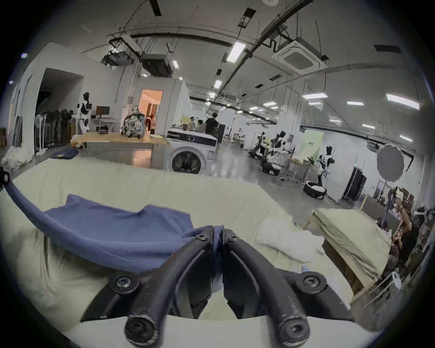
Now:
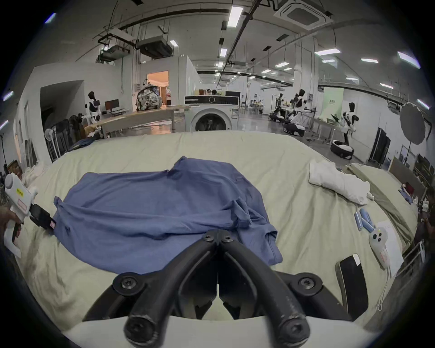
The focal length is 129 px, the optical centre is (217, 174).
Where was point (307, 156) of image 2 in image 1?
[264, 211]
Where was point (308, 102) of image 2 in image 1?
[288, 142]
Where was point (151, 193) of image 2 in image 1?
[122, 236]
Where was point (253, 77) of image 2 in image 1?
[241, 112]
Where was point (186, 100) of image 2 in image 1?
[168, 135]
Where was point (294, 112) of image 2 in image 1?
[272, 152]
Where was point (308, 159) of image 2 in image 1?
[264, 215]
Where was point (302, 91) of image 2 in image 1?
[283, 133]
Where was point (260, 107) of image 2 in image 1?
[242, 142]
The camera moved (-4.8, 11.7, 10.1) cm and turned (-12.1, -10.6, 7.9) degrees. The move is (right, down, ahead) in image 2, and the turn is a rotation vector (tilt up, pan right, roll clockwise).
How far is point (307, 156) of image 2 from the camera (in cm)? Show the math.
Same point in image 1: (264, 211)
Lens distortion: too large to triangulate
Estimated depth ~ 58.0 cm
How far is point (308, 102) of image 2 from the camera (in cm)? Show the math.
Same point in image 1: (288, 142)
Lens distortion: too large to triangulate
Estimated depth ~ 457.5 cm
